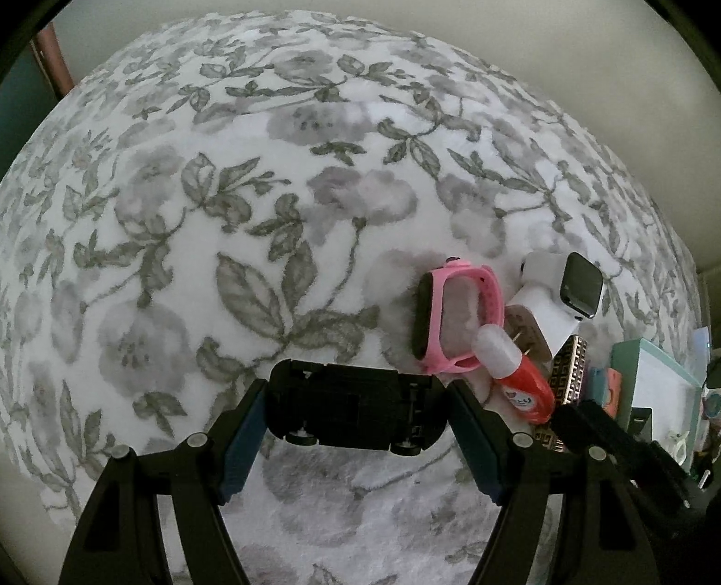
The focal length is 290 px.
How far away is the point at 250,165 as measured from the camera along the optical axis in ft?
0.53

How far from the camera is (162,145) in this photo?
16.0cm

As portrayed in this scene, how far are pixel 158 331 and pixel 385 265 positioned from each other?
13.2 cm

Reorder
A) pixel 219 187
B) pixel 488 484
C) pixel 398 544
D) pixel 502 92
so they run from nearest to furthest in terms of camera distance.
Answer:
pixel 488 484
pixel 398 544
pixel 219 187
pixel 502 92

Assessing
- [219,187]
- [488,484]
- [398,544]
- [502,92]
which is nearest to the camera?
[488,484]

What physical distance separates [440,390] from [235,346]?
99 millimetres

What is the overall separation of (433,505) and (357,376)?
9.3 centimetres

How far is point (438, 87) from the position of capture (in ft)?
0.71

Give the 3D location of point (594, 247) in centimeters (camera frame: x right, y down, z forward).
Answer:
(20.6, -4.4, 18.6)

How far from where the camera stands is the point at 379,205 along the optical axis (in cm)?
16.4

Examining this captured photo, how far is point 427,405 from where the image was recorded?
10.5cm

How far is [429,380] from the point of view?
108 mm

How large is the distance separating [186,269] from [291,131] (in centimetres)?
11.6

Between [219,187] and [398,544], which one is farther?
[219,187]

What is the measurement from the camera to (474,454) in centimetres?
7.7

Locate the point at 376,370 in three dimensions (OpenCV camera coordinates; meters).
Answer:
(0.006, 0.030, 0.108)

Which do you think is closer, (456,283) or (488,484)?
(488,484)

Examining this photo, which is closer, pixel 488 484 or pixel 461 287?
pixel 488 484

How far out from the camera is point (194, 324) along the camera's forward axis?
0.428 feet

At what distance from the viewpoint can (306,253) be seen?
149 millimetres

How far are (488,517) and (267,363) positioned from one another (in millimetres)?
160

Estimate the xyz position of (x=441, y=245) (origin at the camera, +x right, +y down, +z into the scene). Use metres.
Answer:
(0.047, -0.028, 0.162)

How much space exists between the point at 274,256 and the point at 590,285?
0.587 ft
